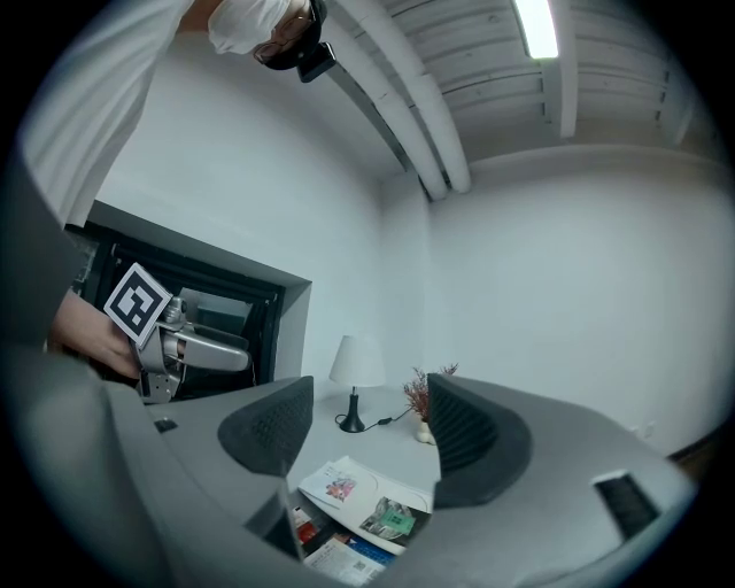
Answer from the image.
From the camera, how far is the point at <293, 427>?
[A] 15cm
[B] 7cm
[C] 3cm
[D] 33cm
B

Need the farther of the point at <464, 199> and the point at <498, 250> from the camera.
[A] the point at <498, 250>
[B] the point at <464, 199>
B

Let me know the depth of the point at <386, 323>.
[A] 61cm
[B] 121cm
B

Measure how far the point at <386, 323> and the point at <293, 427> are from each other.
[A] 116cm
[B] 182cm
A

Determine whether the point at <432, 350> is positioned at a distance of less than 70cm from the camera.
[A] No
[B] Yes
A

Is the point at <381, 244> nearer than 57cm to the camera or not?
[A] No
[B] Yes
A

